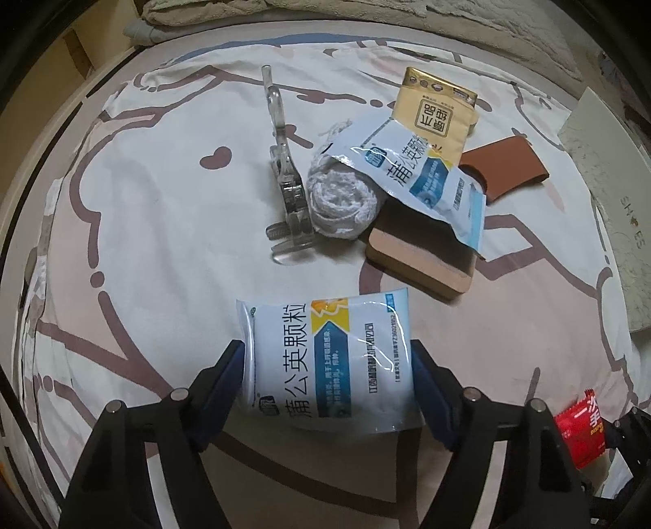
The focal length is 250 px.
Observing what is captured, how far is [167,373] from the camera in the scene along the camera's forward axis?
104 mm

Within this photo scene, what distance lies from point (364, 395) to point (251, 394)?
0.048 m

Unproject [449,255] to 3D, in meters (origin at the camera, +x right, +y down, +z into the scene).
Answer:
(0.069, -0.013, 0.126)

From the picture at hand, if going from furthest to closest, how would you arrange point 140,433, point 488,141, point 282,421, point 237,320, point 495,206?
point 488,141 → point 495,206 → point 237,320 → point 282,421 → point 140,433

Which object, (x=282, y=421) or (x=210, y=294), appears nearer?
(x=282, y=421)

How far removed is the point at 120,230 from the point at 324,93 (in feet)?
0.672

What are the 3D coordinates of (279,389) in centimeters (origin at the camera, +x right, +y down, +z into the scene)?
(-1.9, 4.6, 9.5)

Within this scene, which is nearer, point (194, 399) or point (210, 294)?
point (194, 399)

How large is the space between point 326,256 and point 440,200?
6.8 centimetres

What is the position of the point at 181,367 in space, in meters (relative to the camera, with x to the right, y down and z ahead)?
(-0.074, 0.046, 0.106)

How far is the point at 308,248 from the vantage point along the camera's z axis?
13.4cm

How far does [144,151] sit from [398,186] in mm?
213

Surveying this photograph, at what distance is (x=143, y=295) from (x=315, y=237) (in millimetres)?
108

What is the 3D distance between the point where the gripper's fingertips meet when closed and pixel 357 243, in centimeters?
5.6

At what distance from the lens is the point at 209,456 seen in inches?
3.79

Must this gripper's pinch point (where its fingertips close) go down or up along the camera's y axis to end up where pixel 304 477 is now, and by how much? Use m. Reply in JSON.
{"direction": "down", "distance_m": 0.064}

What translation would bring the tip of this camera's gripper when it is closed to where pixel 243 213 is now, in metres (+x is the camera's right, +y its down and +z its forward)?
(-0.050, -0.074, 0.011)

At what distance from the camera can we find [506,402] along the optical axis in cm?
10.2

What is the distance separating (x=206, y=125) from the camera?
169mm

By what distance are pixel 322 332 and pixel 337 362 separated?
0.55 inches

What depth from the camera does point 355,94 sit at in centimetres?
18.4

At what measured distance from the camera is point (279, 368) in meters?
0.098

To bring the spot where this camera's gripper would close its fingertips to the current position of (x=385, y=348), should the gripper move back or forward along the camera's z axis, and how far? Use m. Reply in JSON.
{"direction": "back", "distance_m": 0.033}

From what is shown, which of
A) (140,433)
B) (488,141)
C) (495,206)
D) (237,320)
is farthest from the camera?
(488,141)

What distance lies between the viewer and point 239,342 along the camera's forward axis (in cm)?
10.2

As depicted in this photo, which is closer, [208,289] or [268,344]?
[268,344]

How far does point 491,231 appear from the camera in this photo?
0.453 feet
